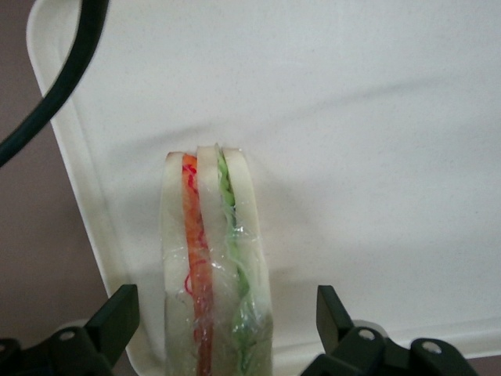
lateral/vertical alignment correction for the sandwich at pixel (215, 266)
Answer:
Roughly 0.5 centimetres left and 2.3 centimetres up.
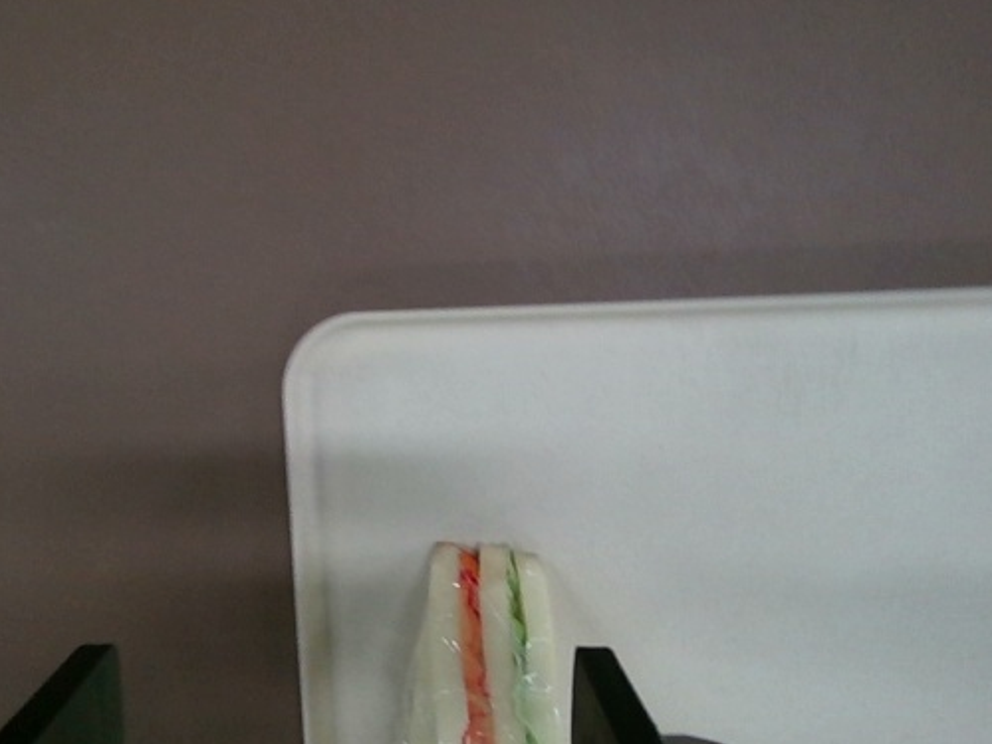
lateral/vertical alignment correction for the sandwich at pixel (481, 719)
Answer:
Roughly 3.9 centimetres right and 8.1 centimetres down.
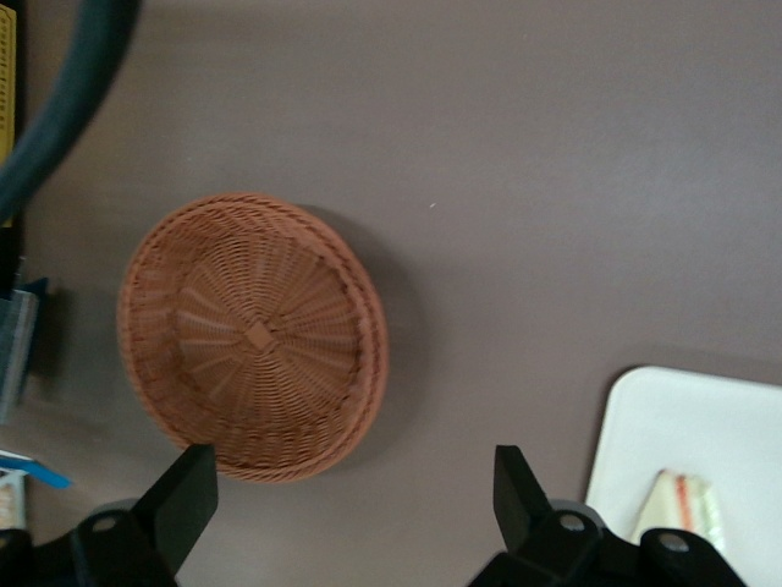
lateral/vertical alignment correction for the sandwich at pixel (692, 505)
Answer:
Roughly 28.0 centimetres right and 17.3 centimetres down.
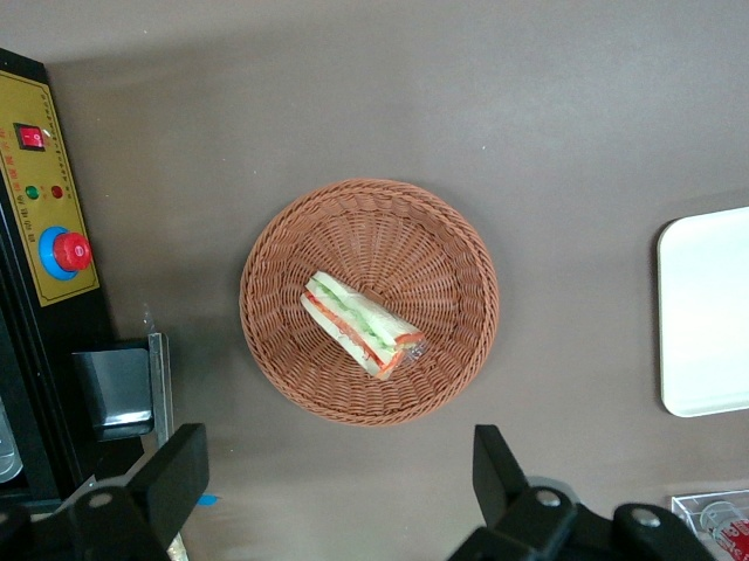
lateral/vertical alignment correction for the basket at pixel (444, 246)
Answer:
Roughly 9.3 centimetres right and 3.7 centimetres up.
